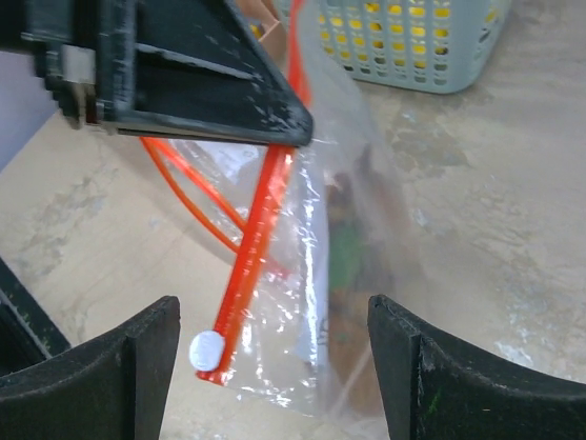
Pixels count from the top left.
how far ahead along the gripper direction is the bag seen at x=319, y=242 ~3.7 centimeters.
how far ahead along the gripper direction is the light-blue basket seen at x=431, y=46 ~33.7 centimeters.
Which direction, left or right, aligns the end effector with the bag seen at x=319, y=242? Right.
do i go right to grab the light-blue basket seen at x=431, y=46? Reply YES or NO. YES.
